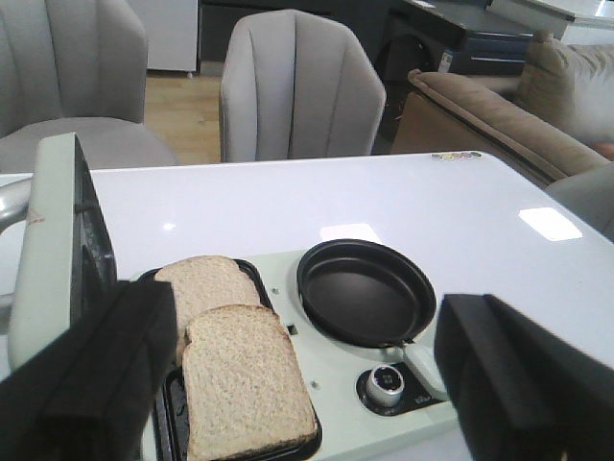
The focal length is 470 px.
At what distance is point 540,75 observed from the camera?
1.810m

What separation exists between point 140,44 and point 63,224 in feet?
4.331

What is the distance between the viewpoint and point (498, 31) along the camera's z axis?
205.8cm

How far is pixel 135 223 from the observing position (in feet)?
2.278

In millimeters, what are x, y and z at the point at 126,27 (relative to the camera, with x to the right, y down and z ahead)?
(-553, -552, 1443)

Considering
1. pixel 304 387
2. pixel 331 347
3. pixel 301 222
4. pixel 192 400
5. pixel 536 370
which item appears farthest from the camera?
pixel 301 222

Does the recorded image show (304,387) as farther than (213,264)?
No

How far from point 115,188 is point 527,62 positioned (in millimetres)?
1690

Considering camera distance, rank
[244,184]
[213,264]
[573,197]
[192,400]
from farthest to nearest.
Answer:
[573,197]
[244,184]
[213,264]
[192,400]

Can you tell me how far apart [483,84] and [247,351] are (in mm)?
1841

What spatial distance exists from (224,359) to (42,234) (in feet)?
0.661

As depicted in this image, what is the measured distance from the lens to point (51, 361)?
0.253 feet

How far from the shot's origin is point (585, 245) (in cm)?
85.6

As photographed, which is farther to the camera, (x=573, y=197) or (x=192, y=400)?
(x=573, y=197)

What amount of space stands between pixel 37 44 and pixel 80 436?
1632 millimetres

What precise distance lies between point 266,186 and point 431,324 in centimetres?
40.5

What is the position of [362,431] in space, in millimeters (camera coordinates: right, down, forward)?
(48, 198, 422)

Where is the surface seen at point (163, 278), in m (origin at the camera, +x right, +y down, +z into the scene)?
(-0.156, 0.074, 0.511)

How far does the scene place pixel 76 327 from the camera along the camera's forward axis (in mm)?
87

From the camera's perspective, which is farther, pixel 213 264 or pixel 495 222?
pixel 495 222

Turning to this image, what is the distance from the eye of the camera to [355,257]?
0.615 meters

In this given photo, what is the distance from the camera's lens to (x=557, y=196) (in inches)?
39.11

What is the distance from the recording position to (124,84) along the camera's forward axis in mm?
1527
